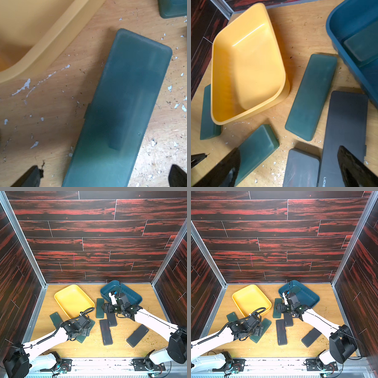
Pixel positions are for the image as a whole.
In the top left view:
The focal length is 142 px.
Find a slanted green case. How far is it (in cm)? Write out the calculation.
Location: (114, 117)
Edges: (85, 116), (143, 136)
Size in pixels = √((143 - 85)² + (136 - 116)²) = 61 px
True size ≈ 6.9 cm
Distance = focal length × true size / size in pixels = 142 × 6.9 / 61 = 16.1 cm
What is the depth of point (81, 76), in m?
0.181
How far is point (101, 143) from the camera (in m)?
0.156
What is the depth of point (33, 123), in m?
0.178
